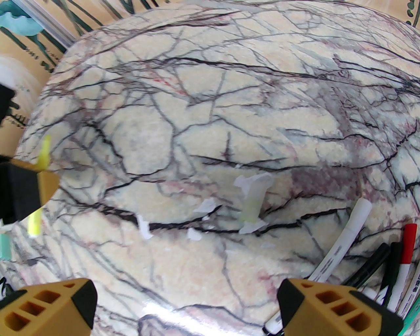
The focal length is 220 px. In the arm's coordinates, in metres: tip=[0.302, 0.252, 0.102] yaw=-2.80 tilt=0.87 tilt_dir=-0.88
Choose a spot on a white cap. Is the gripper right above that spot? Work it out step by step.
White cap: at (362, 209)
Where the gripper would land: (236, 259)
Error right in the image ≈ 0.118 m
Error up in the image ≈ 0.028 m
Image right, in the arm's axes = (cos(yaw), sin(yaw)) = (cos(-2.80), sin(-2.80)) = (-0.942, -0.335)
Image up, in the arm's axes = (-sin(yaw), cos(yaw)) = (0.335, -0.942)
Move = error right × image right + error up × image up = 0.118 × (-0.942, -0.335) + 0.028 × (0.335, -0.942) = (-0.102, -0.066) m
New position = tip + move = (0.302, 0.252) + (-0.102, -0.066) = (0.200, 0.186) m
Length of the move = √((-0.102)² + (-0.066)²) = 0.121 m
Lined up (within 0.02 m)? 0.121 ≥ 0.02, so no
